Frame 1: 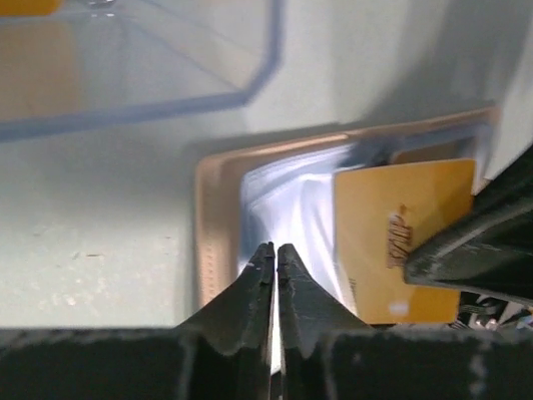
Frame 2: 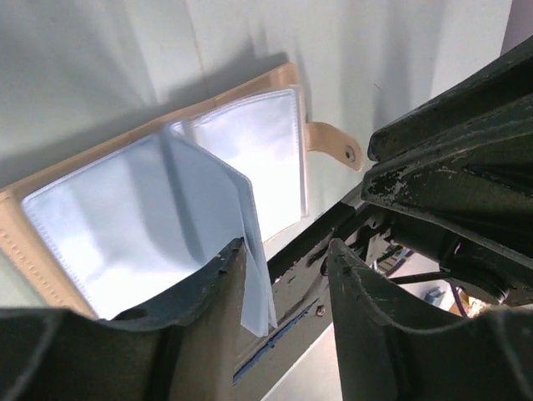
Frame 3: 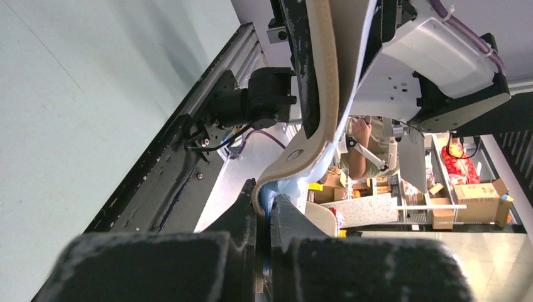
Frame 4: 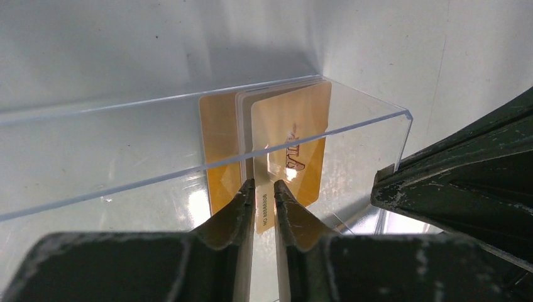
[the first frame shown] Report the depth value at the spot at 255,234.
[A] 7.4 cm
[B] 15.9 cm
B

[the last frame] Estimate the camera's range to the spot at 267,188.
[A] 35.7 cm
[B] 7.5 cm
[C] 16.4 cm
C

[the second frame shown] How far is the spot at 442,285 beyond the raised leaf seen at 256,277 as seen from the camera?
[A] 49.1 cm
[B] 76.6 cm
A

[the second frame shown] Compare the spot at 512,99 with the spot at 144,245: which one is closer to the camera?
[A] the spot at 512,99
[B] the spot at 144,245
A

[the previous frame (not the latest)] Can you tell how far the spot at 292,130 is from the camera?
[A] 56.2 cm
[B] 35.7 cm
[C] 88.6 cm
C

